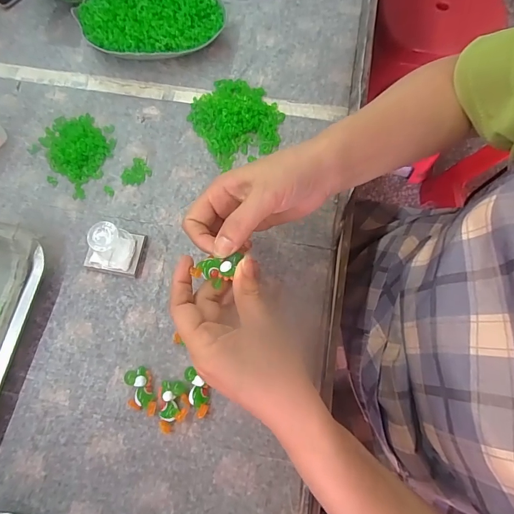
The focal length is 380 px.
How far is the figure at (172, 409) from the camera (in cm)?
31.4
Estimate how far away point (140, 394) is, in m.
0.32
